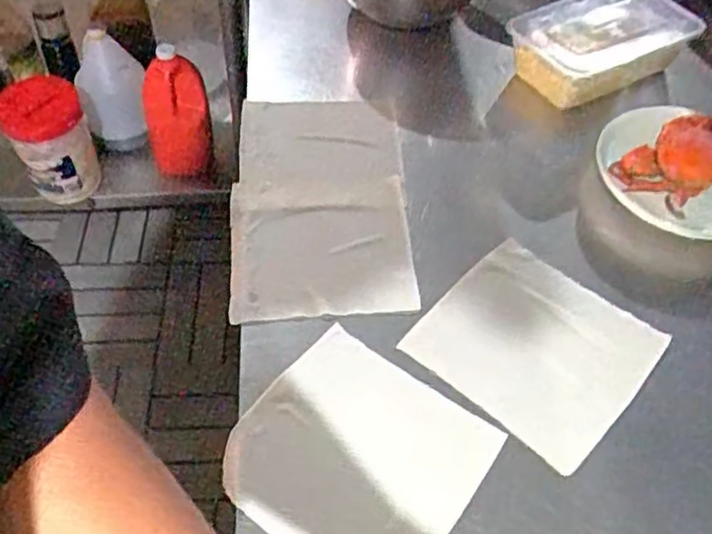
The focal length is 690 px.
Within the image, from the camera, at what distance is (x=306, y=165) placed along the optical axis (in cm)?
92.0

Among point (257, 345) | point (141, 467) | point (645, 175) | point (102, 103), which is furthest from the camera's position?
point (102, 103)

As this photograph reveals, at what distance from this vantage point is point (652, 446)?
0.66 m

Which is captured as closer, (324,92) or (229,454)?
(229,454)

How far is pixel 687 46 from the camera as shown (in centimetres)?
103.6

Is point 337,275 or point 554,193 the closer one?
point 337,275

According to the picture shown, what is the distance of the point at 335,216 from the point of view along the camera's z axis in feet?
2.77

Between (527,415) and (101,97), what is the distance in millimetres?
1291

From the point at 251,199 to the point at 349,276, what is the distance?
162 mm

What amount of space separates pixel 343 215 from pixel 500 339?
246mm

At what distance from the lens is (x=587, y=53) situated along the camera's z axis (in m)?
0.98

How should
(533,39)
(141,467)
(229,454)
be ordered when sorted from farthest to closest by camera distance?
(533,39) > (229,454) > (141,467)

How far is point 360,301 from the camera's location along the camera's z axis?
756 millimetres

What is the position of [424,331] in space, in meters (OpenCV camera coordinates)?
(0.073, 0.068, 0.740)

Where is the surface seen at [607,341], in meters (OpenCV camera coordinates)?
(0.266, 0.079, 0.737)

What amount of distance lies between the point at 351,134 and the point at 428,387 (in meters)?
0.39

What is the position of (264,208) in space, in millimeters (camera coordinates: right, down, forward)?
(-111, -72, 842)

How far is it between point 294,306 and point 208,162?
901 mm

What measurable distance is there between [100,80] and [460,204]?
100.7cm

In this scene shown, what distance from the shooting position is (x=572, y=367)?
28.19 inches

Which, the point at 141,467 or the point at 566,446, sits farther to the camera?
the point at 566,446

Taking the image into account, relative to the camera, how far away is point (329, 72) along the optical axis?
1.08 meters

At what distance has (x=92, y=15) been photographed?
1.62 meters
